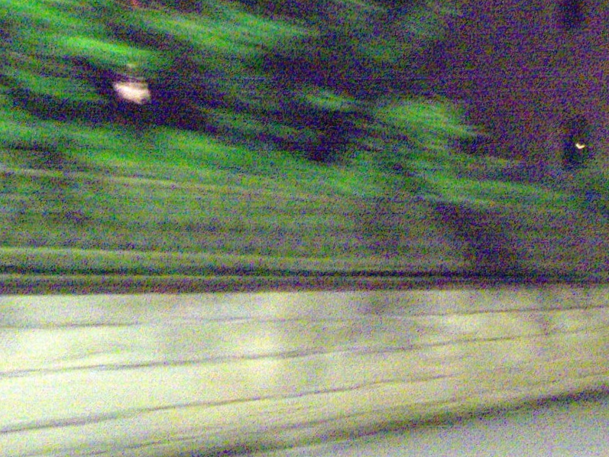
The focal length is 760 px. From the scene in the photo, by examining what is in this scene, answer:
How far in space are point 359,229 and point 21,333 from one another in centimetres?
349

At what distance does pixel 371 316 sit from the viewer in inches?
297

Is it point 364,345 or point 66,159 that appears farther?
point 364,345

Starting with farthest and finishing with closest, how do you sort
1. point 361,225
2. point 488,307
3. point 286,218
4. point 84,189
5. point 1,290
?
point 488,307 > point 361,225 > point 286,218 > point 84,189 > point 1,290

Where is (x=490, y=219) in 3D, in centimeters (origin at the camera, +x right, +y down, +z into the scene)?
(230, -9, 941)

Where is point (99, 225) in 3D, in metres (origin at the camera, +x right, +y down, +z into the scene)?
(-1.61, -0.02, 6.01)

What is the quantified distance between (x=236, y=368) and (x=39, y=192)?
2.11 m

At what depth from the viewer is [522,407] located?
8.78 metres

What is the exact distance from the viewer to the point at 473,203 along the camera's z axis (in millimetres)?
9294

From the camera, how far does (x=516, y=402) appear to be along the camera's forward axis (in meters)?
9.00

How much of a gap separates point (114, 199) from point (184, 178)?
0.92 meters

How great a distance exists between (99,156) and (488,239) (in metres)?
4.76

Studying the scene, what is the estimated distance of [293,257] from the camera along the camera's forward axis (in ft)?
23.3

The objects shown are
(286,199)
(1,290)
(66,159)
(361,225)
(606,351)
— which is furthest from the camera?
(606,351)

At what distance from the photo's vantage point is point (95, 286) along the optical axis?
5730 mm

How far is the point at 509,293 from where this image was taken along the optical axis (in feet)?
29.6

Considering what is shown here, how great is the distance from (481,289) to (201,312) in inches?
148

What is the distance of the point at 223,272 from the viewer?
6832mm

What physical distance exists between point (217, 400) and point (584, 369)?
585 centimetres

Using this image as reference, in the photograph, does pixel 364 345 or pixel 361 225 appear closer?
pixel 364 345

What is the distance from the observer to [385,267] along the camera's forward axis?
25.9 feet

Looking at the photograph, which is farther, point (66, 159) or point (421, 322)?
point (421, 322)

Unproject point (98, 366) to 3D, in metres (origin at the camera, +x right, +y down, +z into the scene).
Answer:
(-1.55, 1.01, 5.71)
